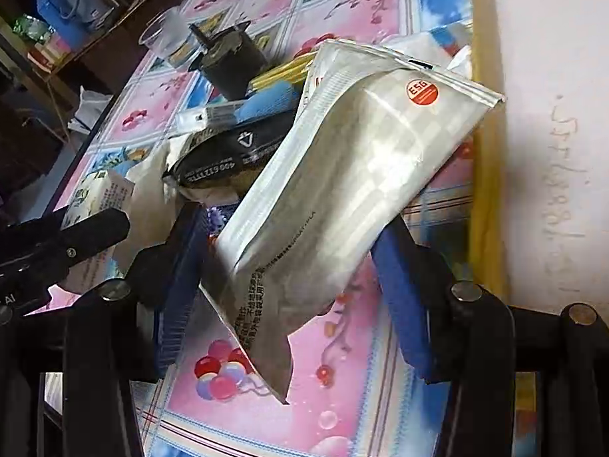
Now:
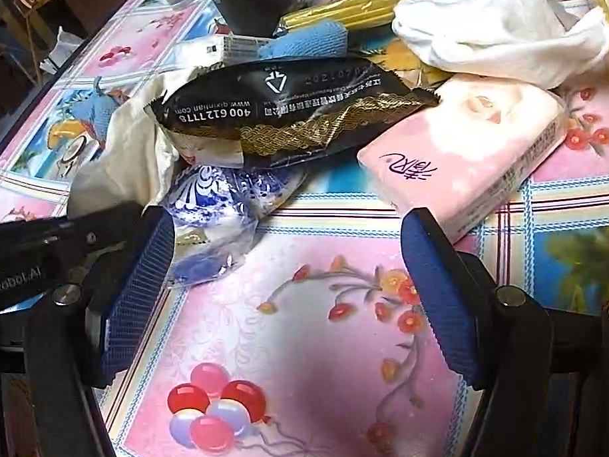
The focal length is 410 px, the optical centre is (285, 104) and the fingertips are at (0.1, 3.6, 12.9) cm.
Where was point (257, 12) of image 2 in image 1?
[238, 74]
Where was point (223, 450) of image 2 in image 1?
[230, 396]
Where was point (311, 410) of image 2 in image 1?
[279, 362]
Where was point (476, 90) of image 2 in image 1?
[387, 125]
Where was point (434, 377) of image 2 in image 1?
[358, 330]
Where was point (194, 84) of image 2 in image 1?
[191, 153]
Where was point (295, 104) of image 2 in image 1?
[262, 151]
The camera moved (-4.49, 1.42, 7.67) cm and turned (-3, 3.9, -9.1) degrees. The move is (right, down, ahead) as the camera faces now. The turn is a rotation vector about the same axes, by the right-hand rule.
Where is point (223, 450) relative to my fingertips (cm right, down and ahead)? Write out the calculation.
In image 1: (230, 396)
Lens distortion: too large to triangulate
Estimated depth: about 11.3 cm
Right of the camera: about -2.4 cm
Down from the camera: about 13.1 cm
From the fingertips = (right, down, depth) - fingertips = (-2.4, 13.1, 11.3) - (0.1, 3.6, 12.9) = (-2.5, 9.5, -1.6) cm
Is that point where the fingertips would close? no
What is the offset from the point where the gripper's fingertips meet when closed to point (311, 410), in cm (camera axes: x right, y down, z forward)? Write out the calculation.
In image 1: (279, 362)
Lens distortion: too large to triangulate
Estimated depth: about 11.7 cm
Right of the camera: about 0.9 cm
Down from the camera: about 11.0 cm
From the fingertips = (right, down, depth) - fingertips = (0.9, 11.0, 11.7) - (0.1, 3.6, 12.9) = (0.8, 7.4, -1.2) cm
Is that point where the fingertips would close? no
